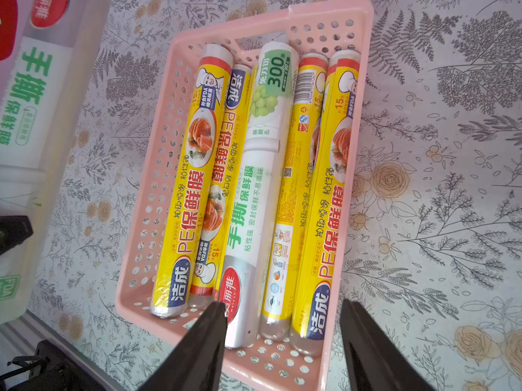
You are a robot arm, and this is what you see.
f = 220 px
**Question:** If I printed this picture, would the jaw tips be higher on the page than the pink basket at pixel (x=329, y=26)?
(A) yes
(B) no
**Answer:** (B) no

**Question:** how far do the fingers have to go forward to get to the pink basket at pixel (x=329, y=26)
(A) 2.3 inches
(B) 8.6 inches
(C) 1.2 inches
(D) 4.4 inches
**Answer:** (B) 8.6 inches

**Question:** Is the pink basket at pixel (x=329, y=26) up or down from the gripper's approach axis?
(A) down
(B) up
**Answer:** (B) up

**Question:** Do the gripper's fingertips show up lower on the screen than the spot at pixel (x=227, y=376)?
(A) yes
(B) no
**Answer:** (B) no

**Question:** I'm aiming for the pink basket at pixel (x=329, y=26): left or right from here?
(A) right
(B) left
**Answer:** (A) right

